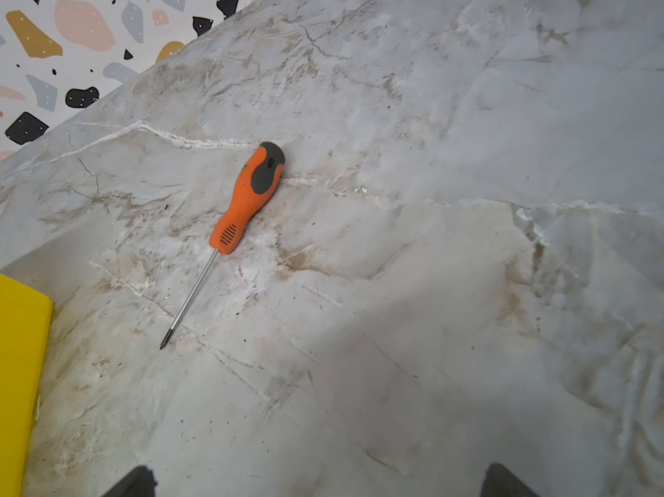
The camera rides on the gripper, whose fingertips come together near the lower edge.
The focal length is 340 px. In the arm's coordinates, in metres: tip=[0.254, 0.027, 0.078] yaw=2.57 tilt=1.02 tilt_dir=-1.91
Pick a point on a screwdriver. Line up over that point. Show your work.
Screwdriver: pixel (258, 179)
Where the gripper would land: (374, 489)
Error right in the image ≈ -0.063 m
Error up in the image ≈ 0.178 m
Image right, in the arm's axes = (cos(yaw), sin(yaw)) = (cos(2.57), sin(2.57)) = (-0.841, 0.541)
Image up, in the arm's axes = (-sin(yaw), cos(yaw)) = (-0.541, -0.841)
Move = error right × image right + error up × image up = -0.063 × (-0.841, 0.541) + 0.178 × (-0.541, -0.841) = (-0.043, -0.184) m
Goal = tip + move = (0.254, 0.027) + (-0.043, -0.184) = (0.211, -0.157) m
Distance to move = √((-0.043)² + (-0.184)²) = 0.189 m
Lined up already (within 0.02 m)? 0.189 ≥ 0.02, so no
